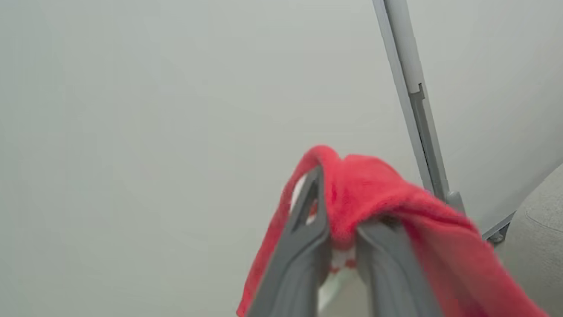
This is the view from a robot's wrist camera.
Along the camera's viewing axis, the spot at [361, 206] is 84 millimetres out.
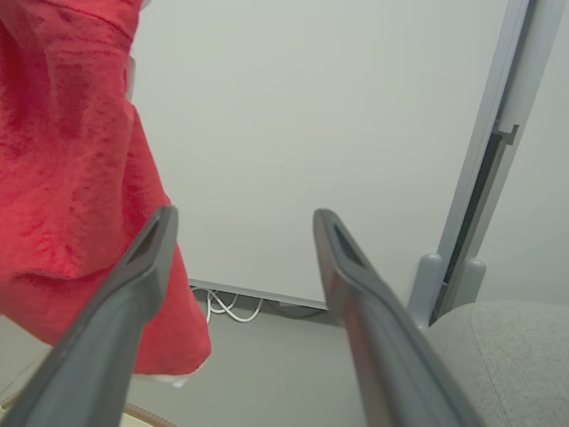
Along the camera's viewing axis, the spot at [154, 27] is 587 millimetres out.
